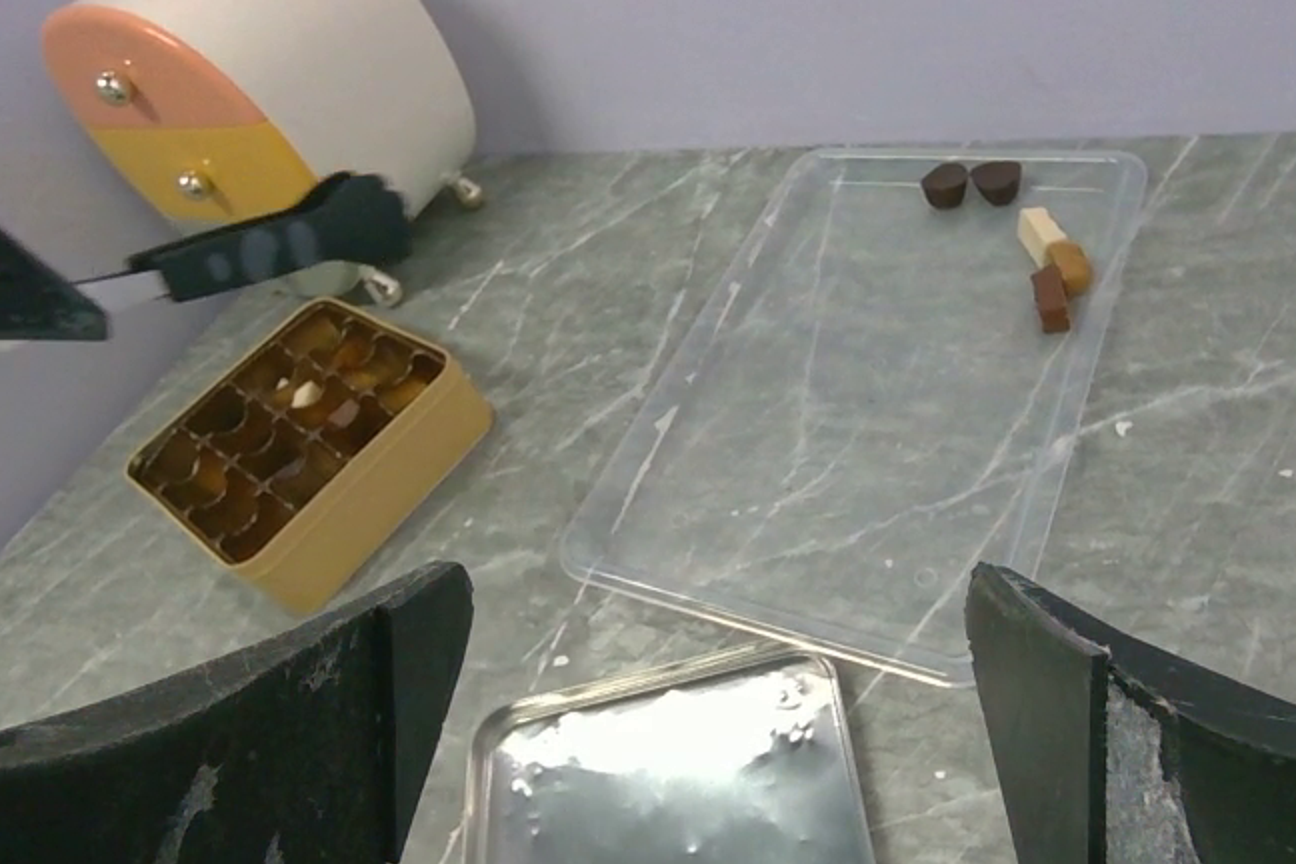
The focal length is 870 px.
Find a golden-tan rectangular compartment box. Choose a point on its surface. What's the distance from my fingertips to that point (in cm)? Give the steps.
Where the fingertips would meet: at (716, 585), depth ≈ 14.9 cm
Golden-tan rectangular compartment box: at (301, 459), depth ≈ 54.8 cm
Ahead = object depth - fingertip depth = 54.8 - 14.9 = 39.9 cm
Right of the fingertips ≈ -27.9 cm
Down from the fingertips ≈ -3.0 cm
Straight-line distance = √(ahead² + right² + down²) = √(39.9² + (-27.9)² + (-3.0)²) = 48.8 cm
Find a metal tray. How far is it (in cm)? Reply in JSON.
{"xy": [667, 801], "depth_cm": 39.4}
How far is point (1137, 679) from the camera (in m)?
0.09
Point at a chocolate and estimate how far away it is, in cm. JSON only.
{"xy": [949, 179], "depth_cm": 58.0}
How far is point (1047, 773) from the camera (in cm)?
11.0
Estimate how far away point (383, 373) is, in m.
0.58
